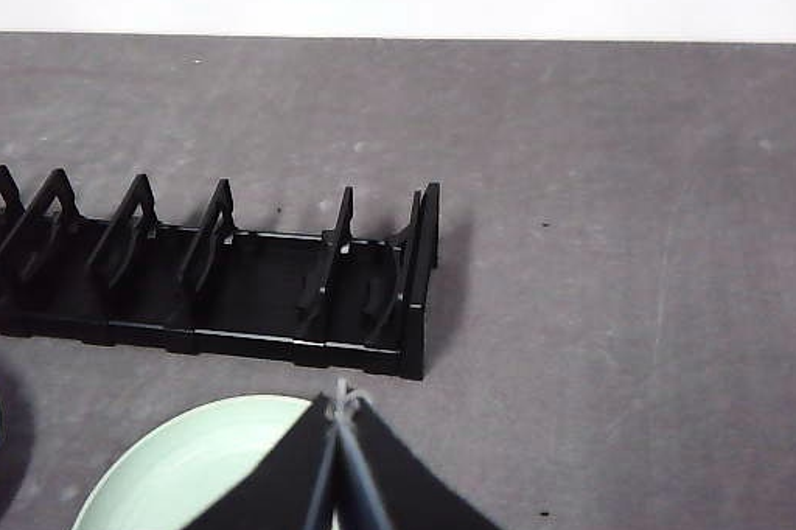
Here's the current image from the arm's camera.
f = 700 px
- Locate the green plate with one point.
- column 179, row 488
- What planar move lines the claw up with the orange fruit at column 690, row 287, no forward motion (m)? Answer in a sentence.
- I don't see an orange fruit.
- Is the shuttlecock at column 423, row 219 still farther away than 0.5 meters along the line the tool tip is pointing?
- No shuttlecock in view, so I can't say.
